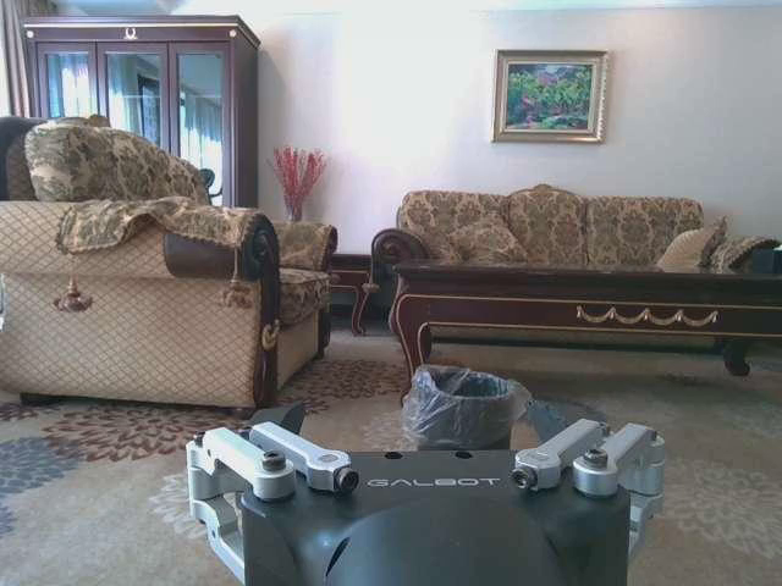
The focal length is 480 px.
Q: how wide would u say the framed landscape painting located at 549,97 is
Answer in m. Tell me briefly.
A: About 0.79 meters, judging by the image.
